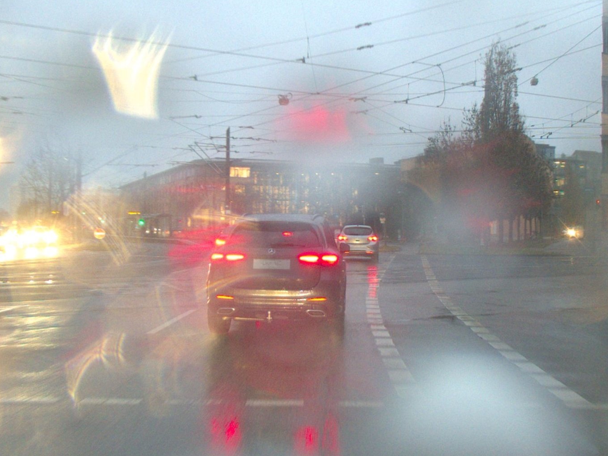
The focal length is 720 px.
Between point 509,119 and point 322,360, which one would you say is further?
point 509,119

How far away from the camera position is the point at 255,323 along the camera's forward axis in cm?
881

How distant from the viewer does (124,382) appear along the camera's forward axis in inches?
267

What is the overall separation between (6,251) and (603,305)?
120 feet

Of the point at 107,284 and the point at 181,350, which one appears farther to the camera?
the point at 107,284

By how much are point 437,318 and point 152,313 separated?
4.86 meters

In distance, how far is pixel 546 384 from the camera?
7.10 metres

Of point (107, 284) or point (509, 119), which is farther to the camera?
point (509, 119)

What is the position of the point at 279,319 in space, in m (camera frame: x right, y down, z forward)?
(-0.29, 1.06, 8.77)

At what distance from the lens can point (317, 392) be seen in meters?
8.56

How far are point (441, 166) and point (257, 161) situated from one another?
135 feet

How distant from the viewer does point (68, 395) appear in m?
6.25

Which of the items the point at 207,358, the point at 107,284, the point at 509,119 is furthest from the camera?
the point at 509,119

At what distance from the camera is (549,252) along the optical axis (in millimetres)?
41232

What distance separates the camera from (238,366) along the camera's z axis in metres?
8.65

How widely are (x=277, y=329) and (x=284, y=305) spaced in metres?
0.29

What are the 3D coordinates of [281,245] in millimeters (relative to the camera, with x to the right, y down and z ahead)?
(-272, 202, 8810)

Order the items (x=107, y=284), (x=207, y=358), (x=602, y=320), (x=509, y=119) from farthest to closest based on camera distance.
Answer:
(x=509, y=119), (x=107, y=284), (x=602, y=320), (x=207, y=358)

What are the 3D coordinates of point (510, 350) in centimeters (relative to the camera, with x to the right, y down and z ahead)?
(250, 141, 884)

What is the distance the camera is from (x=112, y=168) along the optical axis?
146 feet

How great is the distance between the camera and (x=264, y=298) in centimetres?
882

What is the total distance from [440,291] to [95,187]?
106 feet

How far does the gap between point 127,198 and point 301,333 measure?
3784 cm
